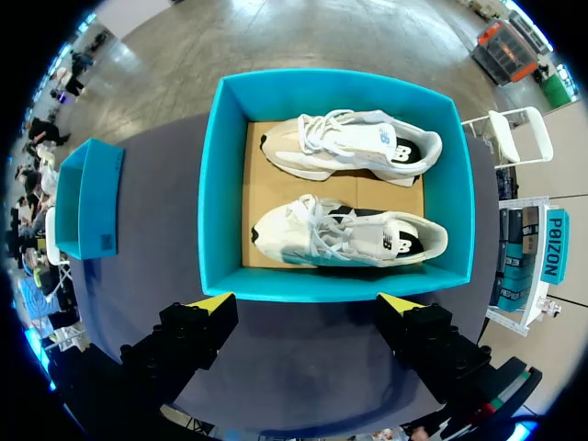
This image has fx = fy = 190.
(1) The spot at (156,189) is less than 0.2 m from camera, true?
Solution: No.
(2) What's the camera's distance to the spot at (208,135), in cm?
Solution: 20.0 cm.
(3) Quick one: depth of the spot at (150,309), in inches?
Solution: 13.4 in.
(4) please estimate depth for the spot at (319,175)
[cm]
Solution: 31.6 cm.
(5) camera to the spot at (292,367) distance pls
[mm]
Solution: 343 mm.
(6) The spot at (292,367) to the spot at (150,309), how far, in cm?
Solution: 38.5 cm.
